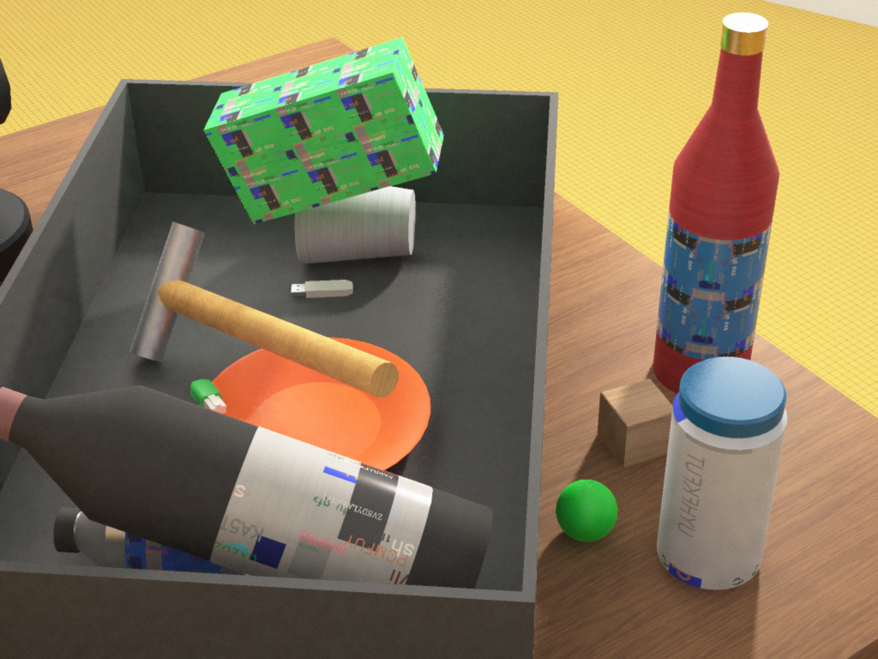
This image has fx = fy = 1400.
### Could you check which is nearer to the camera, the spot at pixel column 826, row 82 or the ball located at column 586, row 510?
The ball located at column 586, row 510

### Could you check which is nearer to the camera, the cube located at column 634, row 422 or the jar located at column 721, row 472?
The jar

### Could you check which is nearer to the camera, the spot at pixel column 114, row 457 or the spot at pixel column 355, row 280?
The spot at pixel column 114, row 457

